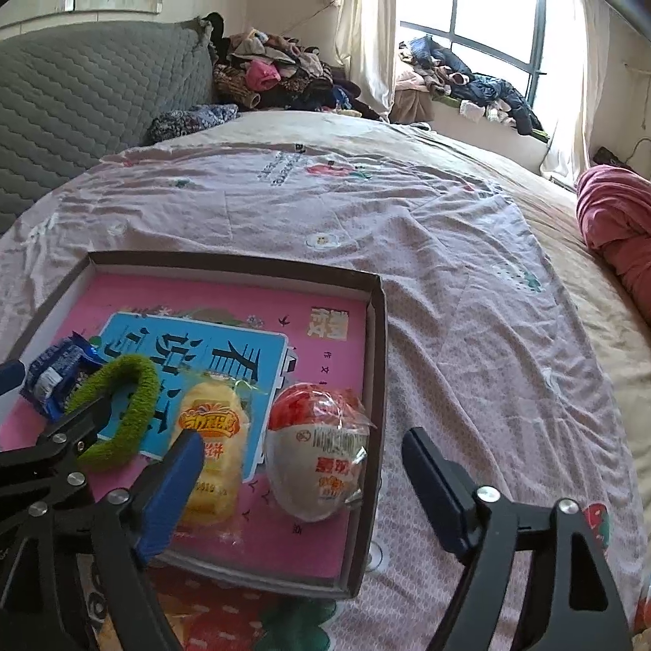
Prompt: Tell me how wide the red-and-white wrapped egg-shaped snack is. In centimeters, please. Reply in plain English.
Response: It measures about 4.8 cm.

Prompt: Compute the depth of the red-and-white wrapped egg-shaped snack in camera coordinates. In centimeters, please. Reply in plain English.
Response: Estimated at 13.0 cm.

